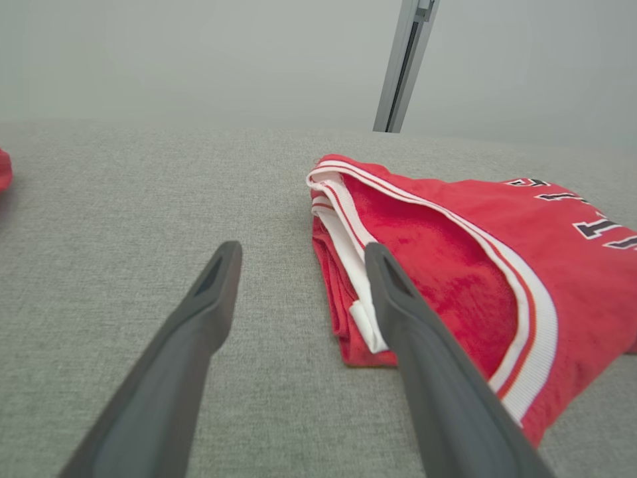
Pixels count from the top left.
**Need the closer of pixel [11, 287] and pixel [576, 348] to the camera.**
pixel [576, 348]

**Need the closer of pixel [82, 361] and pixel [267, 43] to the camera.**
pixel [82, 361]

**Need the closer of pixel [58, 291] and pixel [68, 181] to the camera.**
pixel [58, 291]

**Work out how far pixel [83, 113] is from the camera's viewpoint.**
approx. 64.0 centimeters

